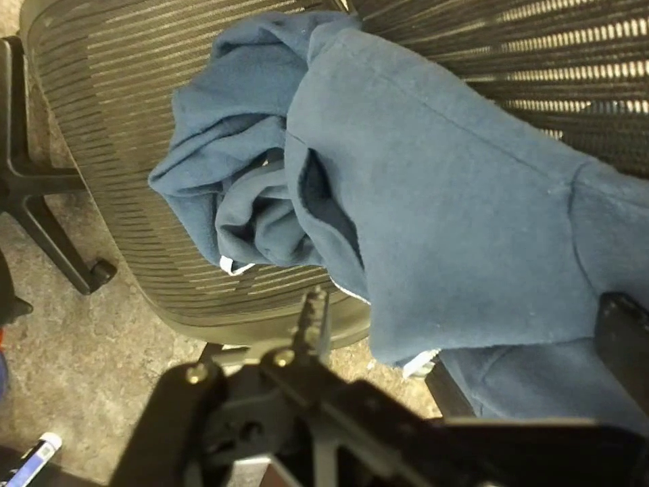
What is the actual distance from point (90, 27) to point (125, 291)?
87.6cm

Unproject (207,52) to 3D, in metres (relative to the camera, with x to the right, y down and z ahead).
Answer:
(-0.137, -0.226, 0.599)

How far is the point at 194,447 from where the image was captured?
0.299 ft

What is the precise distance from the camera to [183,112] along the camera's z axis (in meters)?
0.553

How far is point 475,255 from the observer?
0.631 ft

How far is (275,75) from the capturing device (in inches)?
19.95

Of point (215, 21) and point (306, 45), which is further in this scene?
point (215, 21)

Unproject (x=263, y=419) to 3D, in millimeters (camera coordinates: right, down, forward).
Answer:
(-14, 41, 116)

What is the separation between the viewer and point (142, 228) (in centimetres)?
75.8

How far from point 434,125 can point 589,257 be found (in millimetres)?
87

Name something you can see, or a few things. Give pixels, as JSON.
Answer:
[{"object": "hoodie", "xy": [458, 182]}, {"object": "mesh seat", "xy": [128, 210]}]

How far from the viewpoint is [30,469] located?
1.568m

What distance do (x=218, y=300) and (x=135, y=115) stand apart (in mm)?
274

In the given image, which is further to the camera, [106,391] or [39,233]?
[106,391]

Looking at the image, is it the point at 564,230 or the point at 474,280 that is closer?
the point at 564,230

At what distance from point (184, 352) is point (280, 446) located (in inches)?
53.79

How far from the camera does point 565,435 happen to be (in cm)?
8.9

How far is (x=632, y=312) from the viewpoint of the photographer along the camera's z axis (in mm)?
134
